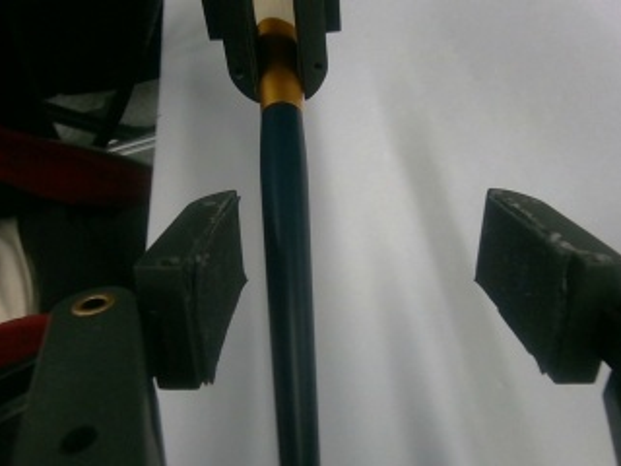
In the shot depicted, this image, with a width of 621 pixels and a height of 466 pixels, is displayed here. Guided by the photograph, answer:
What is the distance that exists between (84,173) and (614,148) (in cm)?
32.2

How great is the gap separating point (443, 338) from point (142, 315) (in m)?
0.130

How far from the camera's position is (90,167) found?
0.304 meters

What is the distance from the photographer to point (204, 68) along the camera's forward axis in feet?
1.012

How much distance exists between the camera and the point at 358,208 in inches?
8.41

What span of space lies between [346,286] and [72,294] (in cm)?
16.6

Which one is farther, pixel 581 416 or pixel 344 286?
pixel 344 286

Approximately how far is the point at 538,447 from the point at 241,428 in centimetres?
11.0

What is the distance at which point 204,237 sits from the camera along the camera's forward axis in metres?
0.082

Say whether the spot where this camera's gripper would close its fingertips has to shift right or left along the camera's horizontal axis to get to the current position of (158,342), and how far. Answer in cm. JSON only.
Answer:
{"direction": "left", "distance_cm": 4.1}

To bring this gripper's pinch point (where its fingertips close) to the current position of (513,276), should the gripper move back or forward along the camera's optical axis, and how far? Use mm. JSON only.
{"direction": "back", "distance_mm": 23}

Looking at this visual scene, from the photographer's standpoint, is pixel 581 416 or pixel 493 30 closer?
pixel 581 416

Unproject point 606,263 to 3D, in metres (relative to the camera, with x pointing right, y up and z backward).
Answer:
(0.049, -0.005, -0.068)

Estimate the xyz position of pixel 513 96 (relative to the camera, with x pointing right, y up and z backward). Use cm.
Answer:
(11.4, 7.7, -23.0)

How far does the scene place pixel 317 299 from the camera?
0.192 metres

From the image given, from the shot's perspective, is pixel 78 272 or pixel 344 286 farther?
pixel 78 272

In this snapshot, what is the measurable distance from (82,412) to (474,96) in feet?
0.793

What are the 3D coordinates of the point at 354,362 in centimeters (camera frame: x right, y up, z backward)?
(1.8, -5.3, -17.3)

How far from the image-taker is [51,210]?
30.2cm

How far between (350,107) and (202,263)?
0.652ft

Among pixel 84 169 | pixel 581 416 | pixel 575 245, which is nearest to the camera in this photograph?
pixel 575 245

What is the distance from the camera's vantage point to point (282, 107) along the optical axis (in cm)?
12.1

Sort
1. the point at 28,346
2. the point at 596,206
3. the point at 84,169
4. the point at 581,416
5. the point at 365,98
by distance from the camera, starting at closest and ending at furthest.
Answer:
the point at 581,416 < the point at 596,206 < the point at 28,346 < the point at 365,98 < the point at 84,169

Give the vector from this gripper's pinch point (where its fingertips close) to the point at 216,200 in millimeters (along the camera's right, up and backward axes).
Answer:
(-36, 14, 13)

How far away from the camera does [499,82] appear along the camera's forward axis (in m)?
0.238

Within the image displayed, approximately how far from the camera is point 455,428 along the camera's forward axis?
0.151 meters

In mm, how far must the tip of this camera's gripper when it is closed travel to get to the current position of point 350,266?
86
